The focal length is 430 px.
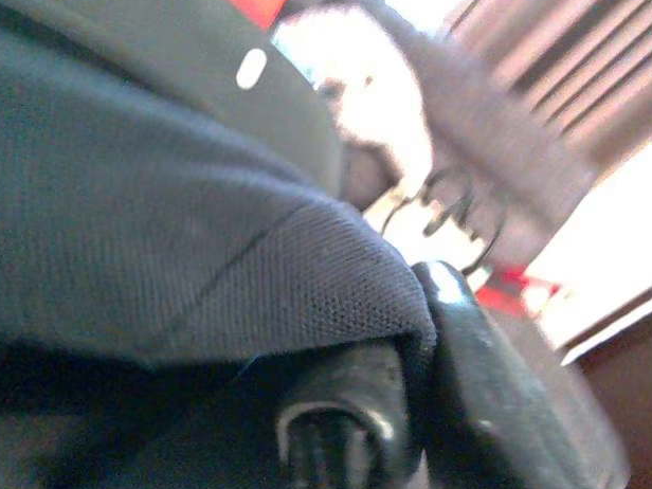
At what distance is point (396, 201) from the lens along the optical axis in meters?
0.90

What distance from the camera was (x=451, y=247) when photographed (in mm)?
917

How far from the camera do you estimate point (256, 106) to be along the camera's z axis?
1.380ft

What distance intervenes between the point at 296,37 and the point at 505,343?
2.950 feet

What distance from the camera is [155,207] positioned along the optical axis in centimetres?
6.0

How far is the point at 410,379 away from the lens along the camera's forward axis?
6.1cm

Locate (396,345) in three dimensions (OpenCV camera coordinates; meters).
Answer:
(0.010, 0.014, 0.061)

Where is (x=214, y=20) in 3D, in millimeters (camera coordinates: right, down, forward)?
(-105, -210, 399)

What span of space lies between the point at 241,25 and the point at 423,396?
43.1 centimetres

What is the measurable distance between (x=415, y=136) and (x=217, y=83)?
63.0 centimetres

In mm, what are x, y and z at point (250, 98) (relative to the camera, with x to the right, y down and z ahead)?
(-74, -142, 417)

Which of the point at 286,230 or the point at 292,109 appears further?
the point at 292,109

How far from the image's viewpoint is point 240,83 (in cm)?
41.0

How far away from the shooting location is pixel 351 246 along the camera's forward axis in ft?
0.20

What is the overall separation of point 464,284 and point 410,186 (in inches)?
35.14

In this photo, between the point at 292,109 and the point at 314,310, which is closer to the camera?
the point at 314,310

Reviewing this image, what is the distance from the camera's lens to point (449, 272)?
8.4 centimetres

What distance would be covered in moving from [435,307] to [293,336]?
26 mm

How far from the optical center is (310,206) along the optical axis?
0.204 feet

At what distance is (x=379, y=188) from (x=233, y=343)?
92.5 centimetres
